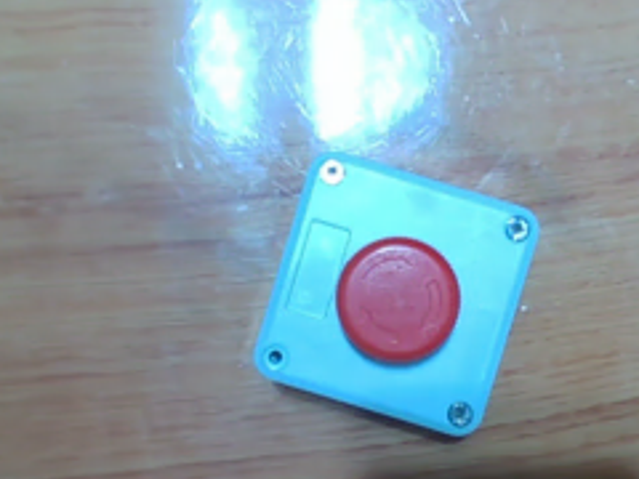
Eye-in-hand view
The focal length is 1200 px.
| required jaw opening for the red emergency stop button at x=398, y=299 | 3.4 cm |
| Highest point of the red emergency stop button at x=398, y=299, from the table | 8.7 cm |
